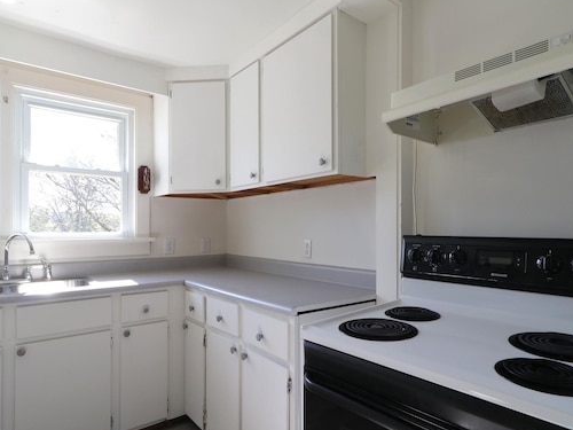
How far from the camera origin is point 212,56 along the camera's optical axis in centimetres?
229

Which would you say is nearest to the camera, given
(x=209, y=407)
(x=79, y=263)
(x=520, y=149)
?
(x=520, y=149)

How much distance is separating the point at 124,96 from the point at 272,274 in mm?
1682

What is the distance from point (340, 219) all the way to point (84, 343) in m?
1.51

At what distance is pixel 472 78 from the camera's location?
3.46 ft

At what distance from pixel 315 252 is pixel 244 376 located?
0.79 m

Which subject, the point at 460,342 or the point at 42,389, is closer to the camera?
the point at 460,342

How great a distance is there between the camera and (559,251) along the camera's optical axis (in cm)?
106

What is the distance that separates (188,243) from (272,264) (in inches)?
31.3

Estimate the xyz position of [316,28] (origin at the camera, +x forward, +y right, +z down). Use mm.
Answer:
(1676, 145, -883)

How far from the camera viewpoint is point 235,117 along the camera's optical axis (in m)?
2.23

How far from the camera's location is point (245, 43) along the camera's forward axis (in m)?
2.11

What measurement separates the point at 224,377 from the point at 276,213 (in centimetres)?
107

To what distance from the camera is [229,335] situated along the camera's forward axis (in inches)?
69.2

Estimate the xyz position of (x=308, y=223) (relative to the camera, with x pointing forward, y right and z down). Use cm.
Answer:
(218, 14, 5)

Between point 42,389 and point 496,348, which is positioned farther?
point 42,389

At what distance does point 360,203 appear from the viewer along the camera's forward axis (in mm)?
1874

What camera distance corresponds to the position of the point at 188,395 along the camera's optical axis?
7.03 ft

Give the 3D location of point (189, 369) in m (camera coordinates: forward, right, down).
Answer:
(2.13, -0.57, 0.92)

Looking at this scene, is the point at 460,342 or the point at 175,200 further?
the point at 175,200

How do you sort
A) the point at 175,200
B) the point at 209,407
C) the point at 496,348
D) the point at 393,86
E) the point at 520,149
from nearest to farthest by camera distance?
the point at 496,348
the point at 520,149
the point at 393,86
the point at 209,407
the point at 175,200

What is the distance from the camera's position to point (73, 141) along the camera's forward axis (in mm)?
2515

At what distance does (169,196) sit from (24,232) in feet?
2.99
